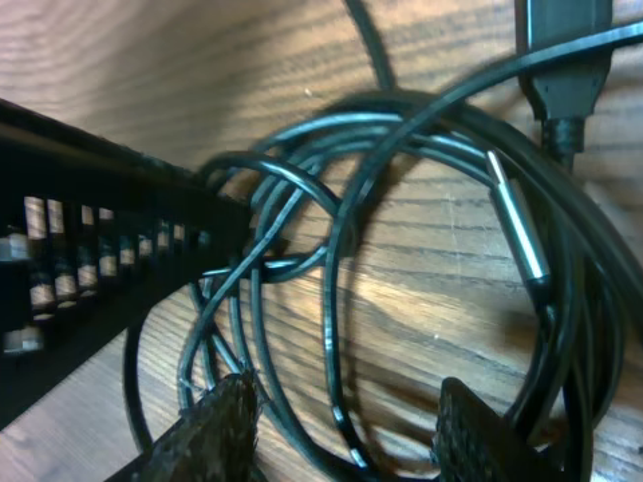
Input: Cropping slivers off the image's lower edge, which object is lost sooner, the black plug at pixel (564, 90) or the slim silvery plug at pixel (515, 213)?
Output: the slim silvery plug
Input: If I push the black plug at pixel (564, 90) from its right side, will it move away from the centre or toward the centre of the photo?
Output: toward the centre
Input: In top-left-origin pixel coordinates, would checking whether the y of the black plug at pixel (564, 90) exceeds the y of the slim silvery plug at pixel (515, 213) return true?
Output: no
